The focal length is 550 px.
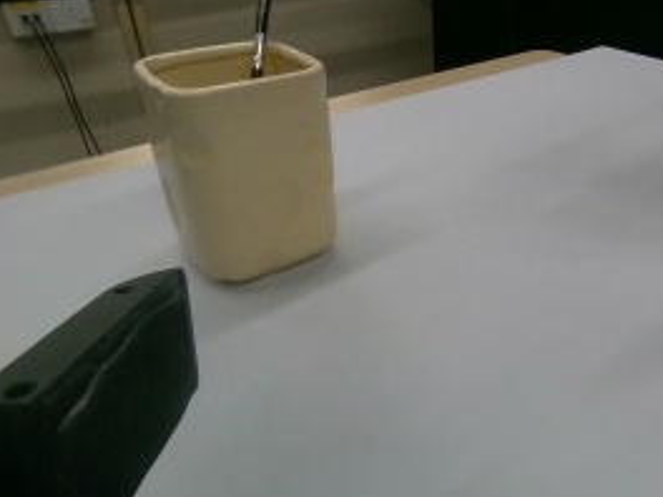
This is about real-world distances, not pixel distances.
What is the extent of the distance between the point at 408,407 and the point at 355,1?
5.605 ft

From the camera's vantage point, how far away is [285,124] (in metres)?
0.268

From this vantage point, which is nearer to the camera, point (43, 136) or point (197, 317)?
point (197, 317)

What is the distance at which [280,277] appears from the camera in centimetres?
31.2

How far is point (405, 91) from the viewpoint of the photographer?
2.063 ft

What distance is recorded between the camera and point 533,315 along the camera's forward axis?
0.873ft

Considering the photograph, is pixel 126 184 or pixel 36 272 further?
pixel 126 184

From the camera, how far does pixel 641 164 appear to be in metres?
0.396

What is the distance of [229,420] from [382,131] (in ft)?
1.050

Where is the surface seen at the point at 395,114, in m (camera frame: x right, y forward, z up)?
(0.062, 0.518, 0.128)

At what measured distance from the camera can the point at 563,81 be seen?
0.573 metres

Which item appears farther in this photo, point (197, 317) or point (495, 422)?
point (197, 317)

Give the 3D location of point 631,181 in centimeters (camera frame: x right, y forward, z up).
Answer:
(21.8, 37.5, 4.9)

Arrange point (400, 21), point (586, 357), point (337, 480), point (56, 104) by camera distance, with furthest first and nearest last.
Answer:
point (400, 21) → point (56, 104) → point (586, 357) → point (337, 480)

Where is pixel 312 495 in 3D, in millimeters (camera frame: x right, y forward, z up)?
(-6, 197, -89)

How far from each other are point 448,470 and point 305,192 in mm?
157

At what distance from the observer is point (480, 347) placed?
0.822 ft

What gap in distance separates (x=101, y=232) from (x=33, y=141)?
118.8cm

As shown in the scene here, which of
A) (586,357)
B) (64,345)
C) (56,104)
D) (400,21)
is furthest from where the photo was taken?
(400,21)

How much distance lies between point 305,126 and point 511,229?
0.148 metres

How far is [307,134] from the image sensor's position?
0.277 meters

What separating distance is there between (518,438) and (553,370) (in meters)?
0.042

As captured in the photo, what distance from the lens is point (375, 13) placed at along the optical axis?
177.3cm
